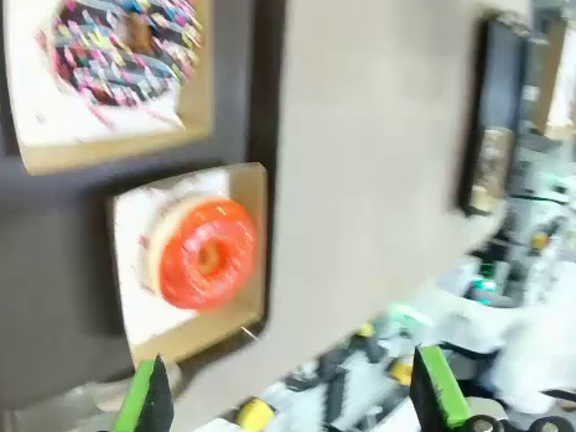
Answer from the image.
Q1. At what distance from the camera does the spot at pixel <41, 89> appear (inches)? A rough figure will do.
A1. Seen from the camera, the spot at pixel <41, 89> lies at a depth of 9 inches.

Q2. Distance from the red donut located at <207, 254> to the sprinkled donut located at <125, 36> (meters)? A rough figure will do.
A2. From the sprinkled donut located at <125, 36> to the red donut located at <207, 254> it is 0.17 meters.

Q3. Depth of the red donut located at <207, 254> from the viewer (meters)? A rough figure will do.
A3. The z-distance from the camera to the red donut located at <207, 254> is 0.34 meters.

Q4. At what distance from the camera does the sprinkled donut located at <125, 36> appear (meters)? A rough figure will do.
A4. The sprinkled donut located at <125, 36> has a depth from the camera of 0.23 meters.

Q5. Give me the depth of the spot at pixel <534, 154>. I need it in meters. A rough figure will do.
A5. The z-distance from the camera to the spot at pixel <534, 154> is 2.14 meters.

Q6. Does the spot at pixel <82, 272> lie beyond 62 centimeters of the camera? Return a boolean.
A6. false

